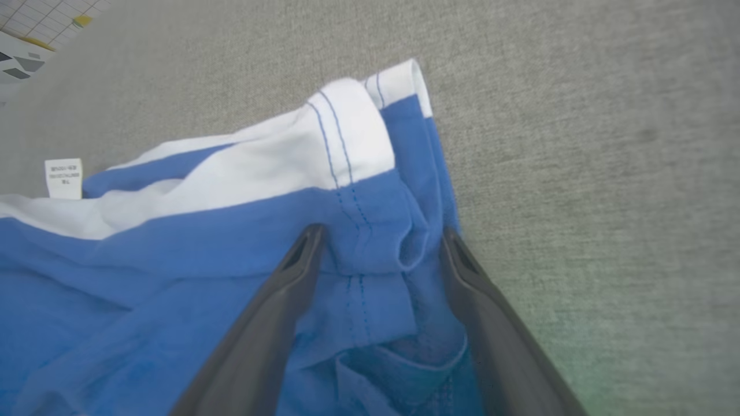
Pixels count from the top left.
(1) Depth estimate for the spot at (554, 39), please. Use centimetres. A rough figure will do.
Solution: 9
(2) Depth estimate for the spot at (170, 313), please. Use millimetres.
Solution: 119
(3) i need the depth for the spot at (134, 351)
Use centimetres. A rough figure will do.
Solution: 12
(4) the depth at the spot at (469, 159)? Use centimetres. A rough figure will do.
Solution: 10
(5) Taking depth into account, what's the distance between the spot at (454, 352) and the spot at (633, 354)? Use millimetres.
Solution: 48
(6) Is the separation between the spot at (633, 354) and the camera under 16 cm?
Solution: yep
